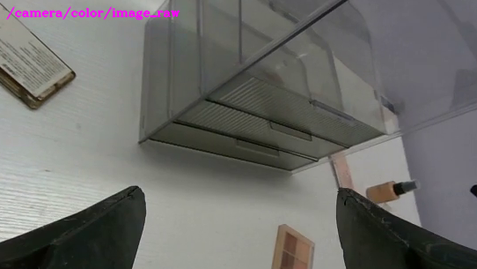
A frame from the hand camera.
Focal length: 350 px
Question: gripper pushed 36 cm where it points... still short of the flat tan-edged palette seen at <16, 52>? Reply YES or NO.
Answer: NO

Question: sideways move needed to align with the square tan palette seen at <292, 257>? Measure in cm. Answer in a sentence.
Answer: The side offset from the fingertips to the square tan palette seen at <292, 257> works out to 6.0 cm right.

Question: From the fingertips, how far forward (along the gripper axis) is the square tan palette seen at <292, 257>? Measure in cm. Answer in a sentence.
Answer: Only counting the approach direction, the square tan palette seen at <292, 257> is forward of the fingertip plane by 10.8 cm.

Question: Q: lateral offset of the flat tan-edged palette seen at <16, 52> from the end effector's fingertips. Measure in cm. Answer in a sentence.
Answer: The TCP must translate sideways to align with the flat tan-edged palette seen at <16, 52>, by 19.7 cm left.

